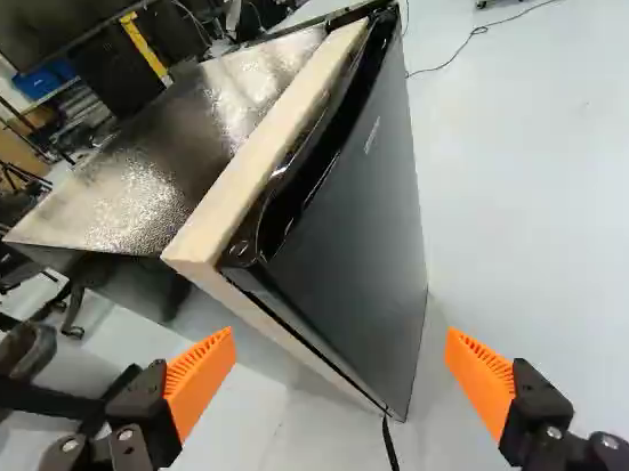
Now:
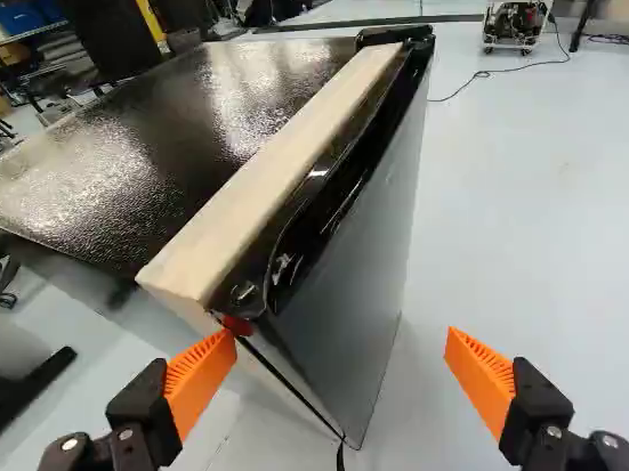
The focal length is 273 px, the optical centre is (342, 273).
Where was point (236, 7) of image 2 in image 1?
[226, 26]
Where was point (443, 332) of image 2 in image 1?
[474, 299]
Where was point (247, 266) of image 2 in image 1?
[242, 230]
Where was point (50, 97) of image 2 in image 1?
[79, 149]
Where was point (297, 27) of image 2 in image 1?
[285, 31]
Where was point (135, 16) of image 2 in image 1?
[137, 58]
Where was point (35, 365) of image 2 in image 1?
[108, 383]
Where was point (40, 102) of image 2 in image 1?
[71, 155]
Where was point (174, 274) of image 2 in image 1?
[187, 247]
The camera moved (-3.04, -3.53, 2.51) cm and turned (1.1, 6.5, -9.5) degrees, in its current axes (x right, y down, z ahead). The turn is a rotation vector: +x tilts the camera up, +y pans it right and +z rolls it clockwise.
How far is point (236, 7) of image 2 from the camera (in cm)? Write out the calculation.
In image 1: (226, 26)
Lens distortion: too large to triangulate
Depth by eye ≈ 399.7 cm
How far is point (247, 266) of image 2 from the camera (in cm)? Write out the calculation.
In image 1: (242, 230)
Lens distortion: small
Without the rotation = (242, 230) rotated by (-1.1, -6.5, 9.5) degrees = (214, 214)
Shift in y = 214 − 266 = -52 px
Pixels from centre = 214 − 273 = -59 px
Depth = (focal length × move down − pixels from centre × move ahead) ÷ shift = (273 × (-3.53) − (-59) × 2.51) ÷ (-52) = (-963.69 − (-148.09)) ÷ (-52) = -815.6 ÷ (-52) = 15.7 cm
